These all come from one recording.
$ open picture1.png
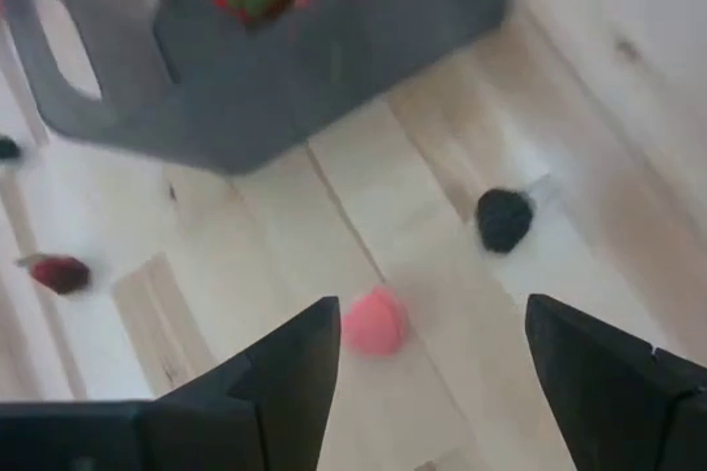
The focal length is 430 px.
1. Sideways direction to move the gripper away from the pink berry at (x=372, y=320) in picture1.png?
Right
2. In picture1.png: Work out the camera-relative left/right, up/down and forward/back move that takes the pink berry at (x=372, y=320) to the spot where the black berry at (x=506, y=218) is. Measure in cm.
5.4 centimeters to the right / 4.1 centimeters up / 0.1 centimeters back
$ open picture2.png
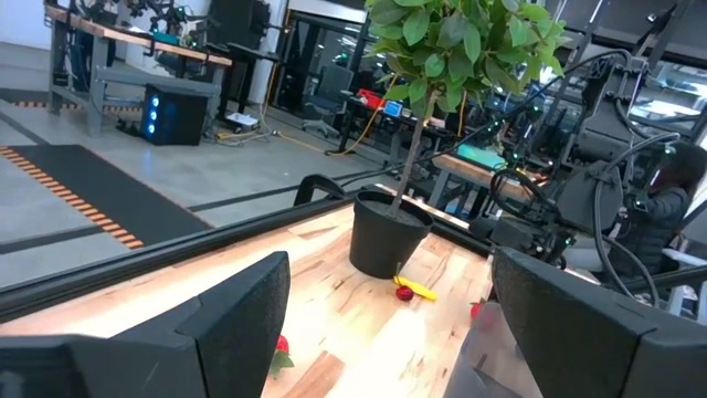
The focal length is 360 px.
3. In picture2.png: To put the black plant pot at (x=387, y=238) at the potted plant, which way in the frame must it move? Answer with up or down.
Up
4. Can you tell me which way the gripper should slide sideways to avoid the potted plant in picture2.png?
Left
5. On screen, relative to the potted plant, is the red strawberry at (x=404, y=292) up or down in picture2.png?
Down
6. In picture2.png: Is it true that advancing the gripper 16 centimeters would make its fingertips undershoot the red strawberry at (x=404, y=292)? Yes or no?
Yes
